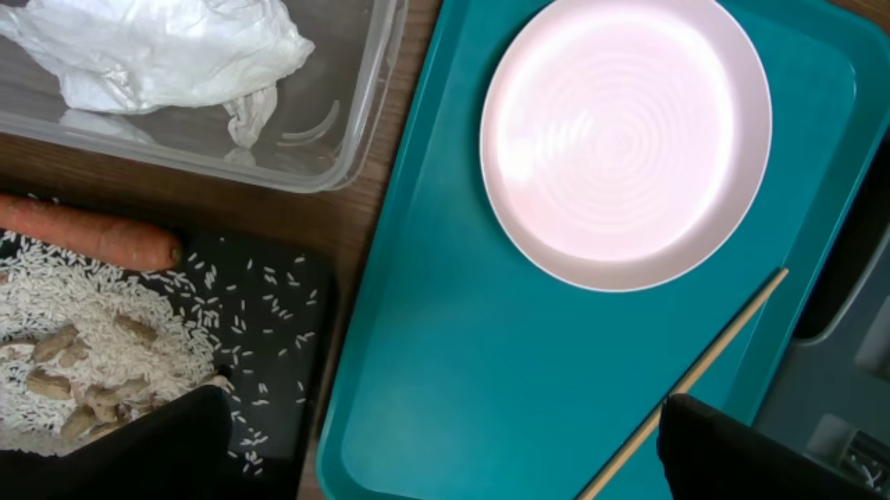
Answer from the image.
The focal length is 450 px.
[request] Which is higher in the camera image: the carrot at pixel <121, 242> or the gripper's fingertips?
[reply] the carrot at pixel <121, 242>
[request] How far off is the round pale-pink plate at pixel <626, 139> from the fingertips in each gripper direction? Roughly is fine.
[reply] right 0.12 metres / up 0.01 metres / forward 0.22 metres
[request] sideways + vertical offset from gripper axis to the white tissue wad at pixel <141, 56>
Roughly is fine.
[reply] left 0.15 metres / up 0.06 metres
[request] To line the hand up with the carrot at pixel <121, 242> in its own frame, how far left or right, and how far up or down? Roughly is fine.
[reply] left 0.18 metres / down 0.03 metres
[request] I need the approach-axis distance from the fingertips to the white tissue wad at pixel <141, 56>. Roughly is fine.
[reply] 0.17 metres
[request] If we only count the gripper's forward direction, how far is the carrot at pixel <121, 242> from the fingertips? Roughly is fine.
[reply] 0.15 metres
